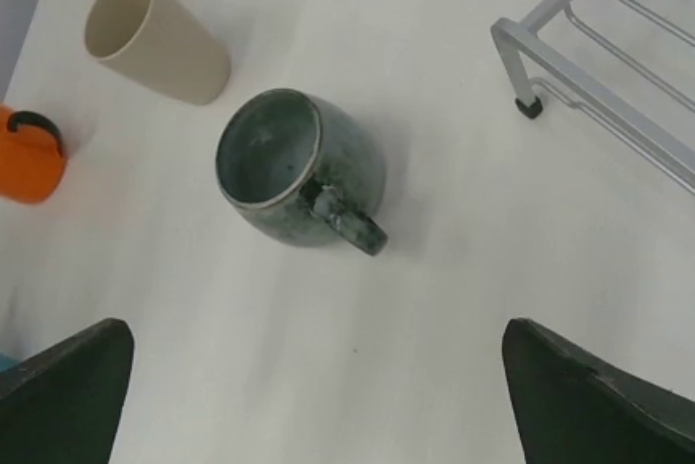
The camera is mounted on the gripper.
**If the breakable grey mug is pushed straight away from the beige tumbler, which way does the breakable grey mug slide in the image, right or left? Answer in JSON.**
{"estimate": "right"}

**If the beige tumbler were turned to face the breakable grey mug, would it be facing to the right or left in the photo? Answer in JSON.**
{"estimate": "right"}

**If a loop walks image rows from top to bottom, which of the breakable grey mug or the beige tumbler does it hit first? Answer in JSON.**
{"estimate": "the beige tumbler"}

